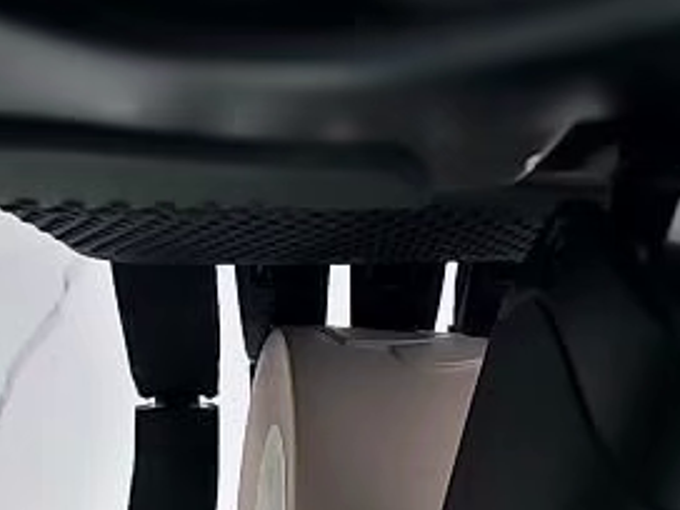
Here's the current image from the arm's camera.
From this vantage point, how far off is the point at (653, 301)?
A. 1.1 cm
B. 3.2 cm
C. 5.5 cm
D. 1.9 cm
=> C.
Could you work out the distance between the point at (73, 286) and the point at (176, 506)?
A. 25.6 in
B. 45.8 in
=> A.
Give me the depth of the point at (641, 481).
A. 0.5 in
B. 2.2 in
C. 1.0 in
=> B.
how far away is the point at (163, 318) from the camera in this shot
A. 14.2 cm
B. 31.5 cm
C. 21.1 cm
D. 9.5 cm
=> A.
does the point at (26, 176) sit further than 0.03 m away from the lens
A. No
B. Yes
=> B.
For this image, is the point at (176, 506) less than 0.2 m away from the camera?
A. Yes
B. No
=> A.
